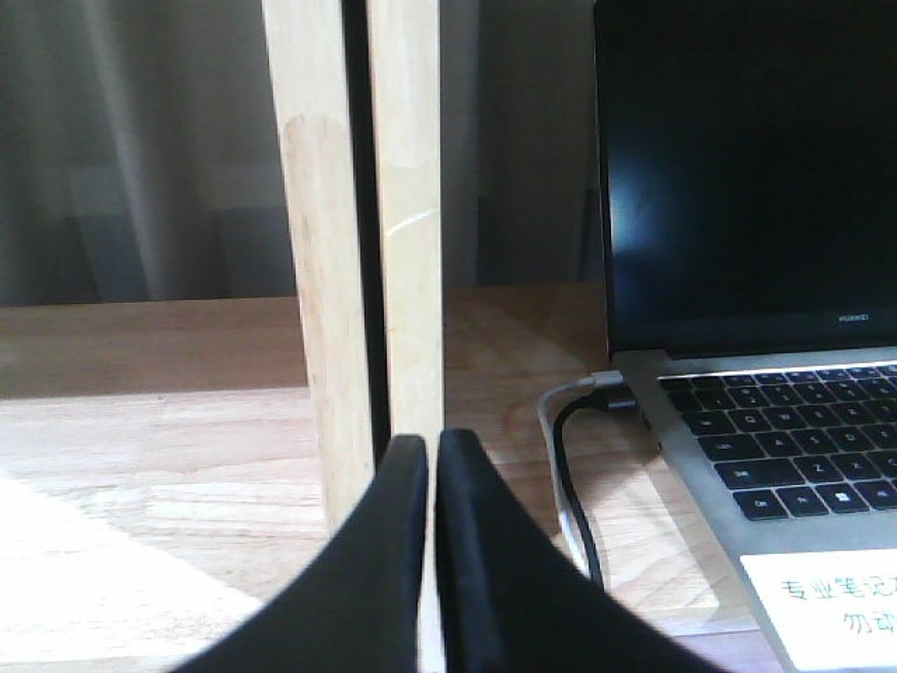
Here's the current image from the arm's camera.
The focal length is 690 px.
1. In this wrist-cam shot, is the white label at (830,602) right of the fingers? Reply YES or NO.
YES
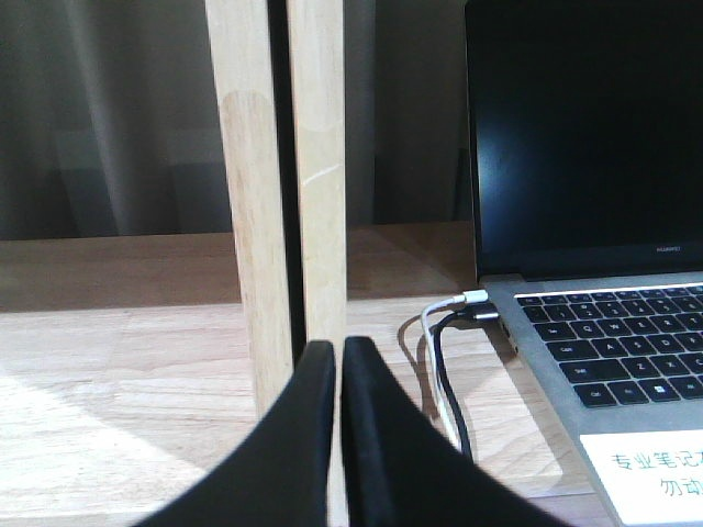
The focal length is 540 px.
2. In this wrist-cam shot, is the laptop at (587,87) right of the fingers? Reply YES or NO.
YES
